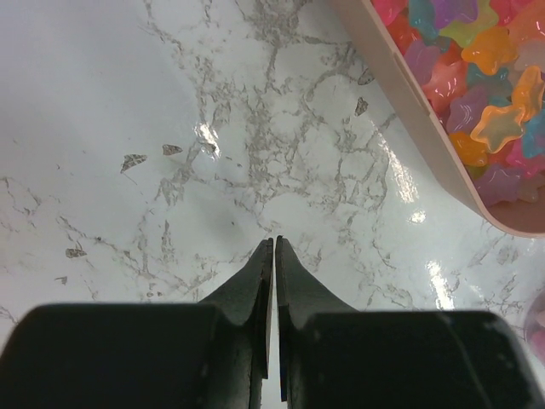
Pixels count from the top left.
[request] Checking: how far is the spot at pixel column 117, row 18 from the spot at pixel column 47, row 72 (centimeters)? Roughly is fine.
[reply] My estimate is 4 cm.
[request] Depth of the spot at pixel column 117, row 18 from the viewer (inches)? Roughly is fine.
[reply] I'd say 5 in.
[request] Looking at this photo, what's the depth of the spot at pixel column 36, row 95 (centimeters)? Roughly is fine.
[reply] That's 15 cm.
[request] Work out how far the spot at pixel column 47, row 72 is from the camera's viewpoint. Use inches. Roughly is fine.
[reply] Around 6 in.
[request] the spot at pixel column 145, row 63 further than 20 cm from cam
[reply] No
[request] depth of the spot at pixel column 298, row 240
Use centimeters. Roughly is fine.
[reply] The spot at pixel column 298, row 240 sits about 18 cm away.
